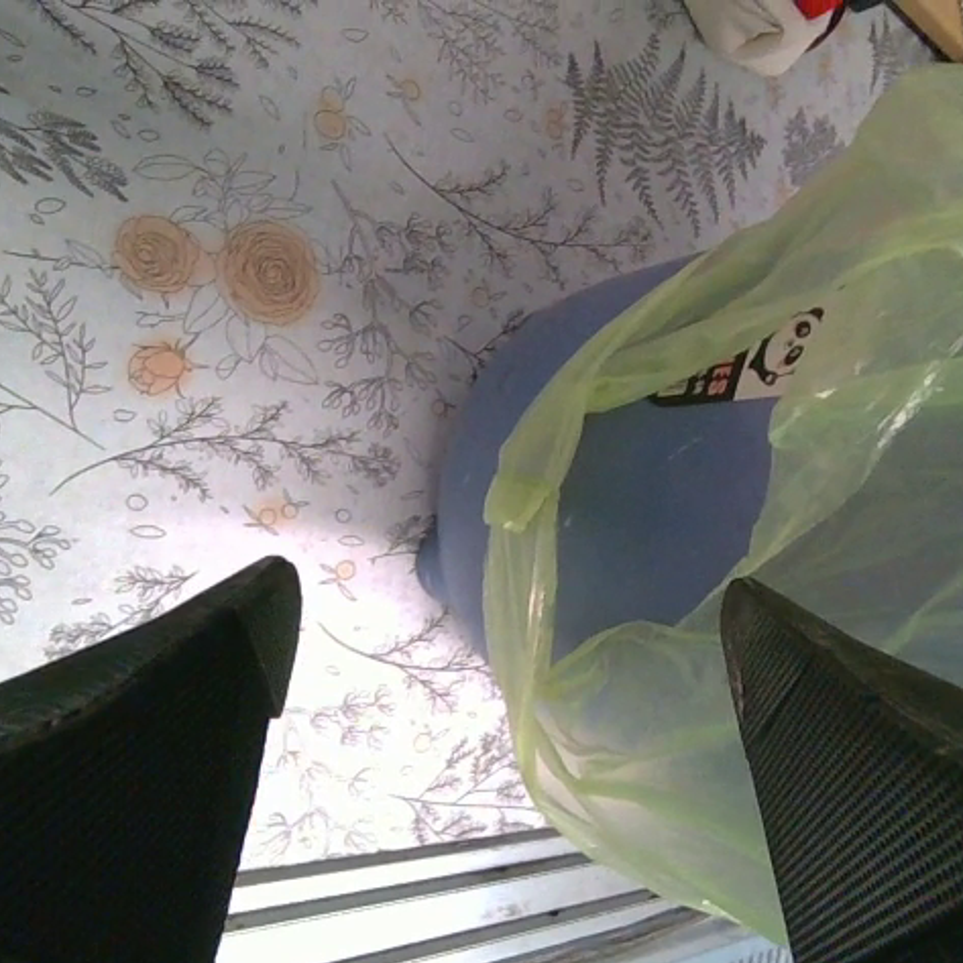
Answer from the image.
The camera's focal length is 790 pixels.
Suppose two copies of the pale floral table cover at (x=202, y=253) slid sideways at the same speed in opposite directions. Which way, right or left, is the one that exits the photo last going? right
When adding a border on one side to centre the pale floral table cover at (x=202, y=253), which side gets the border, left or right? left
